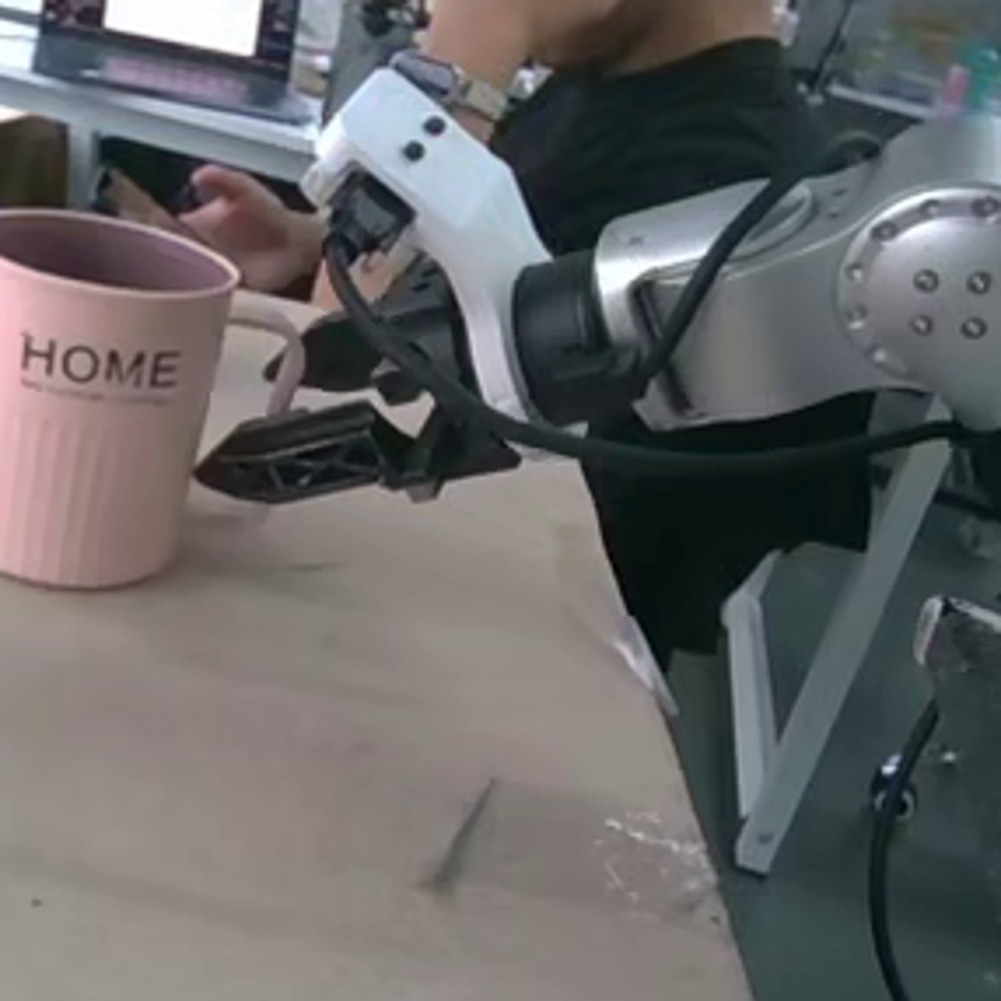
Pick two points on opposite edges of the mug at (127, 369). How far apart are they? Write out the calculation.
True span ≈ 11.9 cm
Edge pixels: (105, 584), (142, 229)
Span in the image = √((142 - 105)² + (584 - 229)²) = 357 px
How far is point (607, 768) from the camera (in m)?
0.397
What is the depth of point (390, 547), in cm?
50.0
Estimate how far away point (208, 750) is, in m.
0.368
